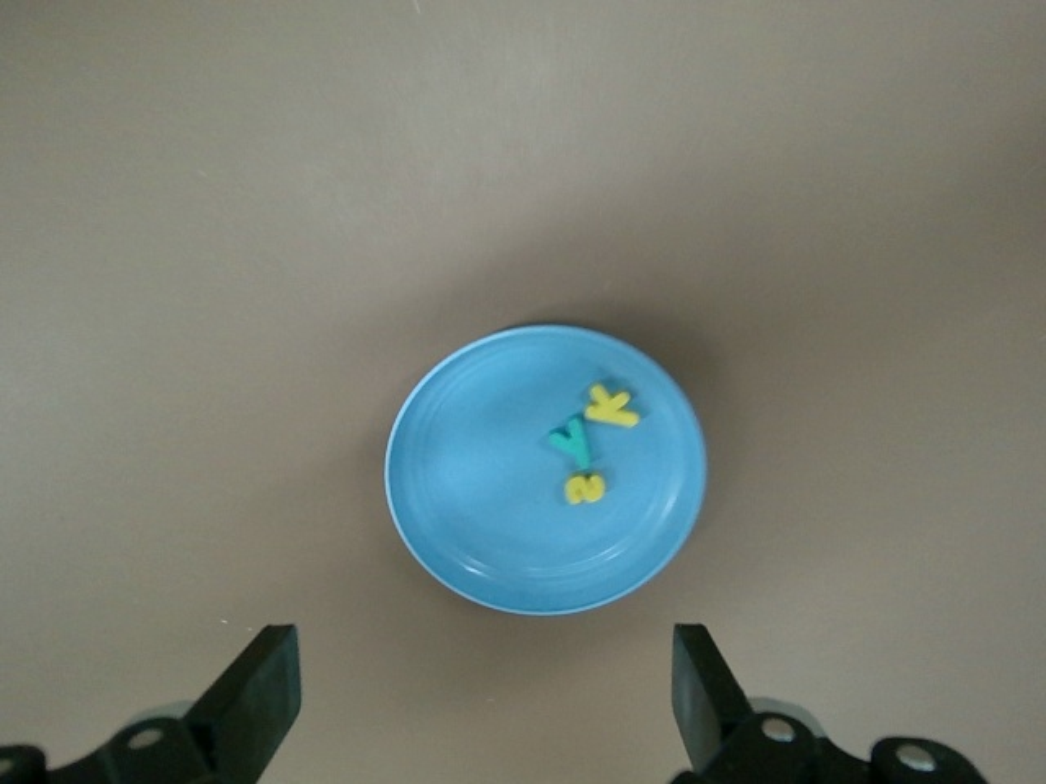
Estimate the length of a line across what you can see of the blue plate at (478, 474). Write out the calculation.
Actual size ~ 19.7 cm
Edges: (386, 469), (705, 469)
Size in pixels = 705 - 386 = 319 px
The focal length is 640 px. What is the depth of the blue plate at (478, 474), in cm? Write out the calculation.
Distance from the camera = focal length * actual size / size in pixels = 640 * 19.7 / 319 = 39.5 cm
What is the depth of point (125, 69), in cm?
33.9
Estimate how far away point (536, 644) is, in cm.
46.2
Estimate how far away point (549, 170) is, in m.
0.360
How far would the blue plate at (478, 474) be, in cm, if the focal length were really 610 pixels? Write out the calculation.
Distance from the camera = focal length * actual size / size in pixels = 610 * 19.7 / 319 = 37.7 cm
